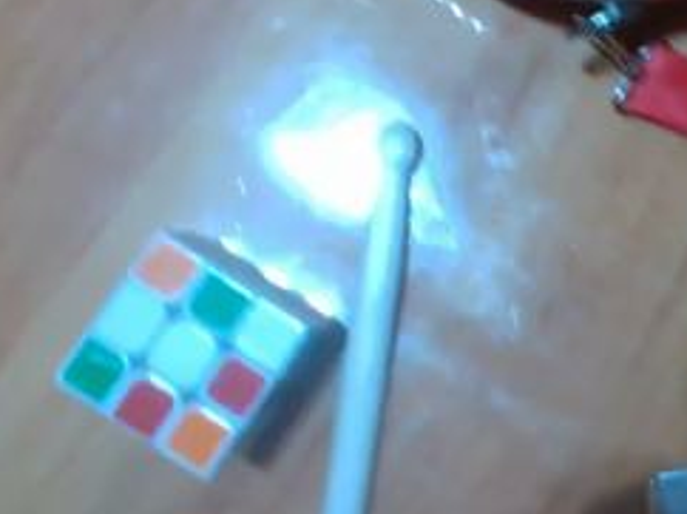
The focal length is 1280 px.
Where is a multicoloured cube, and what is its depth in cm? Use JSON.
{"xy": [202, 350], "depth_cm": 40.0}
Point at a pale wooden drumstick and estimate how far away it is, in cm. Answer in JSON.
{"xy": [398, 143], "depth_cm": 45.2}
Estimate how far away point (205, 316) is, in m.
0.400
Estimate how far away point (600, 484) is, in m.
0.464
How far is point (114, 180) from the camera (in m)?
0.459
